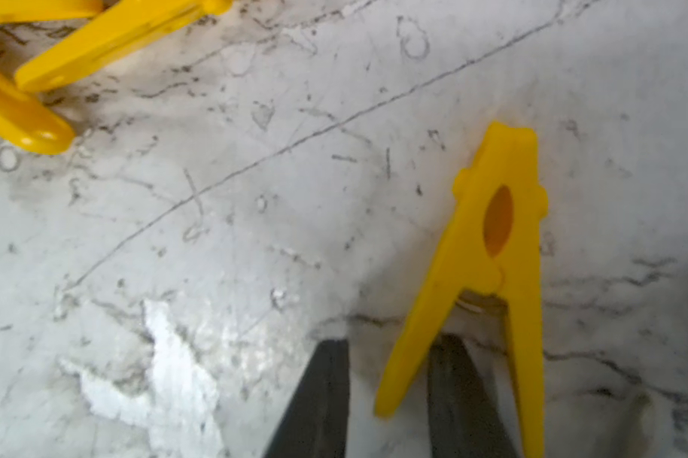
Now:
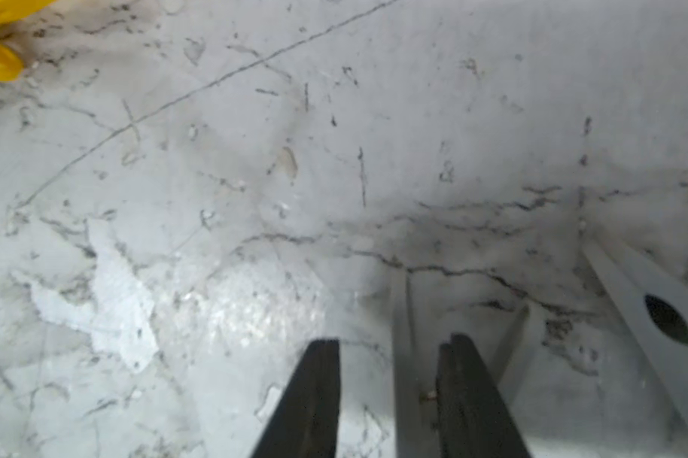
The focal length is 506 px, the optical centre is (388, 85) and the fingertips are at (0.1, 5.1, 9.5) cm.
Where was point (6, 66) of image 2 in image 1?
[58, 137]
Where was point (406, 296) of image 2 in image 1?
[503, 384]
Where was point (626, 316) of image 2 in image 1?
out of view
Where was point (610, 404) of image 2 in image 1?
out of view
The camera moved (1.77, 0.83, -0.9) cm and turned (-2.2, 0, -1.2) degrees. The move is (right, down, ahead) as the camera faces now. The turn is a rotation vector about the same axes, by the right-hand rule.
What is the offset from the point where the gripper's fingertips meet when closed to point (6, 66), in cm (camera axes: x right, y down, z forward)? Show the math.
Match in image 1: (58, 137)
Lens distortion: small
Without the rotation = (58, 137) rotated by (2.2, 0, 1.2) degrees = (58, 111)
Parallax in x = 58 - 6 = 52 px
Pixels from centre = 58 - 388 = -330 px
Depth = (focal length * move right - pixels from centre * move ahead) / parallax = (506 * 1.77 - (-330) * (-0.9)) / 52 = (895.62 - 297) / 52 = 598.62 / 52 = 11.5 cm
Right of the camera = (x - centre x) * depth / focal length = (6 - 388) * 11.5 / 506 = -8.7 cm
Down from the camera = (y - centre y) * depth / focal length = (66 - 85) * 11.5 / 506 = -0.4 cm
Offset = (right, down, depth) - fingertips = (-8.7, -0.4, 11.5) - (0.1, 5.1, 9.5) = (-8.8, -5.5, 2.0) cm
Would the fingertips close on that exact spot? no
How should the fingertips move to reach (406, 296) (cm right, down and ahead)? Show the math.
Match in image 1: (503, 384)
Lens distortion: small
Without the rotation = (503, 384) rotated by (2.2, 0, 1.2) degrees = (495, 361)
Parallax in x = 495 - 406 = 89 px
Pixels from centre = 495 - 388 = 107 px
Depth = (focal length * move right - pixels from centre * move ahead) / parallax = (506 * 1.77 - 107 * (-0.9)) / 89 = (895.62 - (-96.3)) / 89 = 991.92 / 89 = 11.1 cm
Right of the camera ~ 0.4 cm
Down from the camera ~ 4.3 cm
Offset = (right, down, depth) - fingertips = (0.4, 4.3, 11.1) - (0.1, 5.1, 9.5) = (0.3, -0.8, 1.6) cm
Would the fingertips close on that exact spot? no
